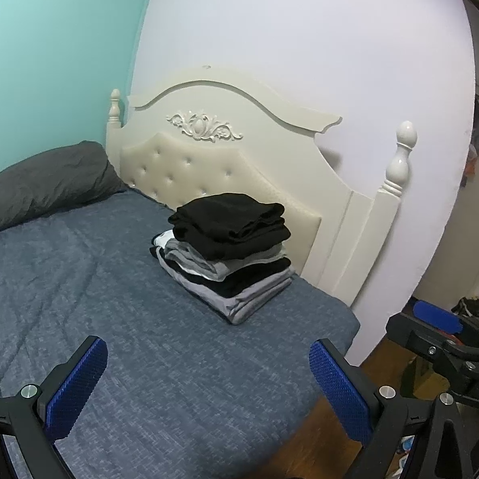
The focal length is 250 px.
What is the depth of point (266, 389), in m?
0.438
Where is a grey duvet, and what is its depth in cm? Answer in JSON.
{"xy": [197, 398], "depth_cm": 41.7}
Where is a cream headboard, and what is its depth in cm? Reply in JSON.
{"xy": [210, 131], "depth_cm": 80.0}
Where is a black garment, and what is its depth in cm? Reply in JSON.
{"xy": [228, 225], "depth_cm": 49.1}
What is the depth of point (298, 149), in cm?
63.1
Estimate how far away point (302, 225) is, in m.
0.702
